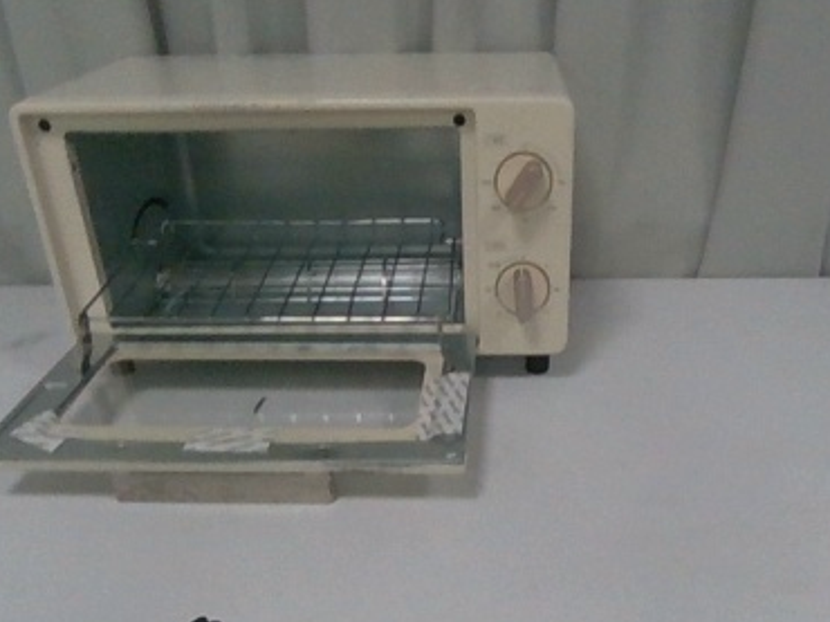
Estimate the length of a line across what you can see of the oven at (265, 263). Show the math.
Real span ≈ 35.7 cm
Opposite edges: (50, 263), (568, 263)
Span in pixels = 568 - 50 = 518 px
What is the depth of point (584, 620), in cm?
45.6
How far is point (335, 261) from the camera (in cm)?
75.2
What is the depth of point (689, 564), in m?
0.500
